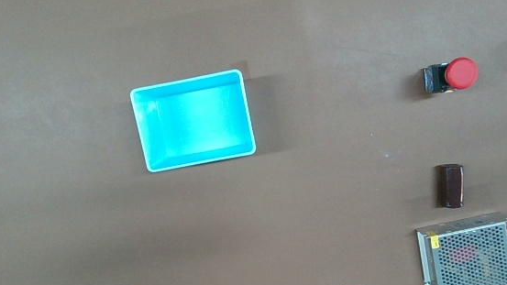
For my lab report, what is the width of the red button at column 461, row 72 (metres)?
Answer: I'd estimate 0.040 m.
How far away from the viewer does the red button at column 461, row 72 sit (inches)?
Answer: Depth: 17.2 in.
